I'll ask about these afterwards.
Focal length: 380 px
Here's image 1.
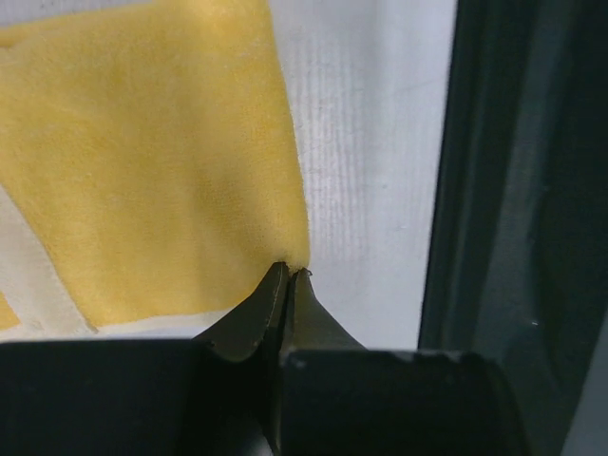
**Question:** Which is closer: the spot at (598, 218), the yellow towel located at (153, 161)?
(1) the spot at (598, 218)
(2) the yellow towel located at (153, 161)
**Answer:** (2) the yellow towel located at (153, 161)

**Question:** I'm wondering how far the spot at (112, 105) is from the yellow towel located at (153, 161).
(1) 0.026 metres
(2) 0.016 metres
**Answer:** (1) 0.026 metres

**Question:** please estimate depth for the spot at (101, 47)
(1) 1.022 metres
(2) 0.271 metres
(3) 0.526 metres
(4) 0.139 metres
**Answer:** (4) 0.139 metres

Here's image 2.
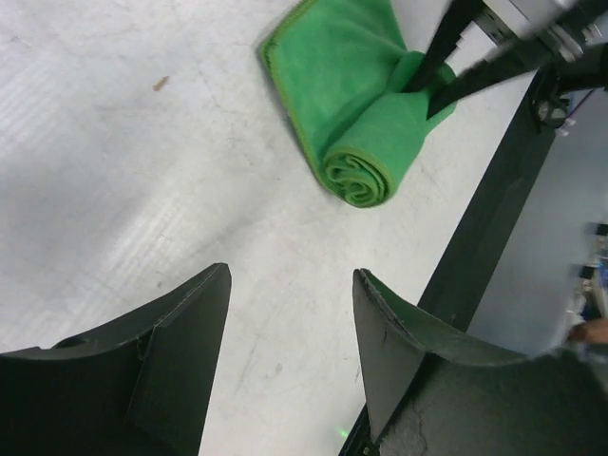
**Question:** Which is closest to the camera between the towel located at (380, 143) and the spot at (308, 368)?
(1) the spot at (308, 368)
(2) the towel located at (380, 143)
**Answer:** (2) the towel located at (380, 143)

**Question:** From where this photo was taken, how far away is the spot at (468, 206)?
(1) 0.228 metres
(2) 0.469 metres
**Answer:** (2) 0.469 metres

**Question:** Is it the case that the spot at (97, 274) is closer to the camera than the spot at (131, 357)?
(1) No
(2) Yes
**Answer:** (1) No

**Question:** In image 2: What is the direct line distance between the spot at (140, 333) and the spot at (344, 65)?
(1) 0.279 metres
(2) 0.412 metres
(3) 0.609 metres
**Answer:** (1) 0.279 metres

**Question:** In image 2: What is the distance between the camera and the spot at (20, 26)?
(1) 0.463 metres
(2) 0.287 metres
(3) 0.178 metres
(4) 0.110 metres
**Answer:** (3) 0.178 metres

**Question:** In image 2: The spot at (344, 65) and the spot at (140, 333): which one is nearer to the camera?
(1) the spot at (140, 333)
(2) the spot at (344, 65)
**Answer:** (1) the spot at (140, 333)

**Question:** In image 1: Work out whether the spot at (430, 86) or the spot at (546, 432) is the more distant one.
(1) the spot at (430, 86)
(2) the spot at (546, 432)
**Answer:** (2) the spot at (546, 432)

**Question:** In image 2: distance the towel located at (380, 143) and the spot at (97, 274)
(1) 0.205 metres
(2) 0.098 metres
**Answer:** (1) 0.205 metres

